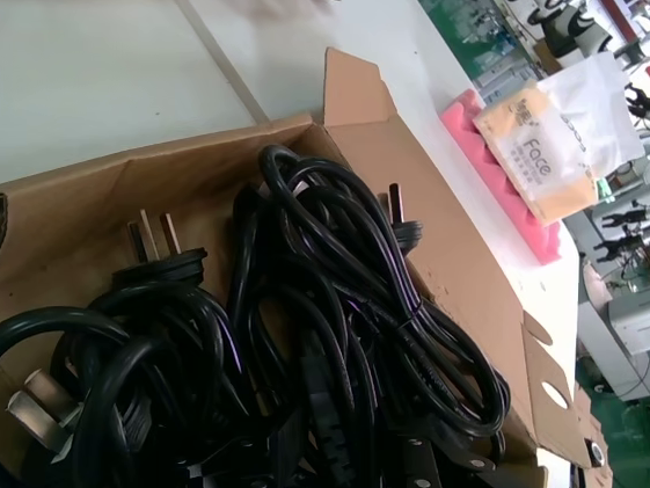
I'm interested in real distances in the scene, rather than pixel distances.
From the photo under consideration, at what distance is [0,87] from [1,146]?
27 millimetres

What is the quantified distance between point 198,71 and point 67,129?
9.2cm

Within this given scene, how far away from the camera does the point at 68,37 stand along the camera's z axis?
7.96 inches

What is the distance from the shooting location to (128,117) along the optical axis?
0.673 feet

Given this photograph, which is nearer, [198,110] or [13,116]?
[13,116]

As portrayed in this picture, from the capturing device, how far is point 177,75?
0.782 feet

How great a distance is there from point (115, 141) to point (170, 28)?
95 millimetres

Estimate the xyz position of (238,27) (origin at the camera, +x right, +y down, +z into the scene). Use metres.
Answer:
(-0.057, -0.141, 0.295)

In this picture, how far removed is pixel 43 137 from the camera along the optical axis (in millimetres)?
173

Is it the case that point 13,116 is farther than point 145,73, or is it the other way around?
point 145,73

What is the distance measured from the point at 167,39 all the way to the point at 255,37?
0.076 m

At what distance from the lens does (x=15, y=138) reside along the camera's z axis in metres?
0.166

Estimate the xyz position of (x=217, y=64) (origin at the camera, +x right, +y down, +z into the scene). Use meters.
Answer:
(-0.063, -0.105, 0.265)

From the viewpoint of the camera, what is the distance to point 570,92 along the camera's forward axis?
50.3 centimetres

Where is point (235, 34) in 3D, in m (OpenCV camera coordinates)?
(-0.057, -0.134, 0.290)

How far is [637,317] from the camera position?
2.152m

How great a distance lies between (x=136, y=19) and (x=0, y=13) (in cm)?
6.6

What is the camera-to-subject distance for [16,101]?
0.172m

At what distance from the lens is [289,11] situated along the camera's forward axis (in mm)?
361
